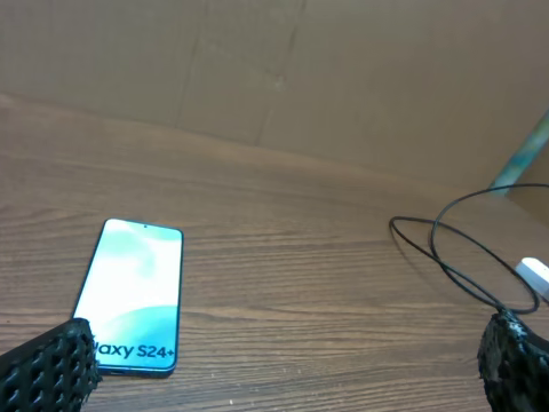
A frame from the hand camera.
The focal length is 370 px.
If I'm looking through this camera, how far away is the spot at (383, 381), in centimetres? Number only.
31.6
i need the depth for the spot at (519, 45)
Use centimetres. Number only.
74.4
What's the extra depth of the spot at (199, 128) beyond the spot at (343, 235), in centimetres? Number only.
11.6
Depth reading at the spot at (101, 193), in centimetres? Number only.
39.2
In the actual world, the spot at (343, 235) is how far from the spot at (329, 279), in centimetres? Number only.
10.6
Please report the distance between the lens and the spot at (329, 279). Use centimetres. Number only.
41.0
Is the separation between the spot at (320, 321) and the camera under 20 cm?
Nope.
